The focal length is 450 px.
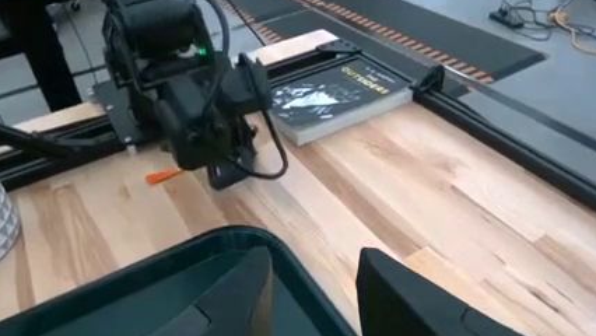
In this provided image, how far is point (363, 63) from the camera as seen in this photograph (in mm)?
819

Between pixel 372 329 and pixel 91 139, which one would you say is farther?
pixel 91 139

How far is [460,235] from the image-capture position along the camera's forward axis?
51.1cm

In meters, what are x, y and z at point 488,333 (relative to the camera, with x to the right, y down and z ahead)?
(0.028, 0.024, 0.065)

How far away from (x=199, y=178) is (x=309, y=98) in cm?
23.2

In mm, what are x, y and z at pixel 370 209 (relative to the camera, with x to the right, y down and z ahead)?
(86, 50, 551)

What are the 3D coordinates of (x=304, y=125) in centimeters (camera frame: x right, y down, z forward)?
(0.8, -6.2, 67.1)

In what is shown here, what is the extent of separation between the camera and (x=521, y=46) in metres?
3.020

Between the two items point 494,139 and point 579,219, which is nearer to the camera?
point 579,219

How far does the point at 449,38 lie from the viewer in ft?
10.417

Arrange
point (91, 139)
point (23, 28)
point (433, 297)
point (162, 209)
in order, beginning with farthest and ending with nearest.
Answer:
1. point (23, 28)
2. point (91, 139)
3. point (162, 209)
4. point (433, 297)

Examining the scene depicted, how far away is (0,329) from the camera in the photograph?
1.346 ft

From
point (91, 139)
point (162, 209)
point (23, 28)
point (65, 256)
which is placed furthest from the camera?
point (23, 28)

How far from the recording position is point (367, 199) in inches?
22.21

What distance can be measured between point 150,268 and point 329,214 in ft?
0.708

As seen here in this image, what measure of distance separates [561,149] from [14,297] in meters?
2.308

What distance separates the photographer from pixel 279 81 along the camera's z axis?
78.8cm

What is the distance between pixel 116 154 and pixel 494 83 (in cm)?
249.2

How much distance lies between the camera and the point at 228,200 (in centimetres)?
57.4

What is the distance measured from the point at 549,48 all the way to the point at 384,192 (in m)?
2.936

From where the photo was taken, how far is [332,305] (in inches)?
16.43

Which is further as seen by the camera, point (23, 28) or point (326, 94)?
point (23, 28)

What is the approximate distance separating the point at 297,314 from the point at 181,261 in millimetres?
140
